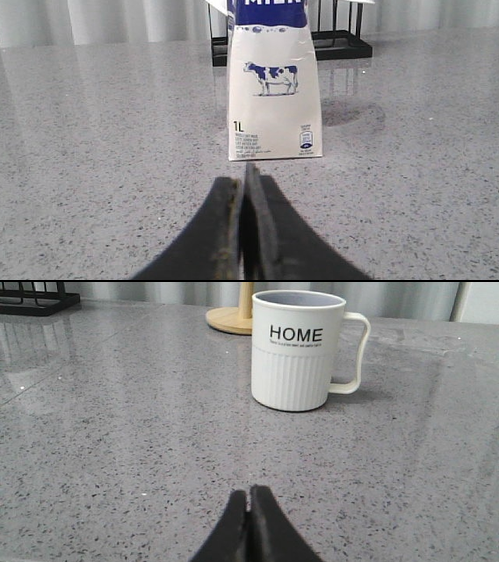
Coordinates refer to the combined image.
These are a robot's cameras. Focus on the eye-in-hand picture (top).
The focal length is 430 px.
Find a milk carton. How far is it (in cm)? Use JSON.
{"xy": [273, 46], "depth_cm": 29.3}
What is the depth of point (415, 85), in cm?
49.5
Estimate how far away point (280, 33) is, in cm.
28.9
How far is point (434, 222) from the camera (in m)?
0.260
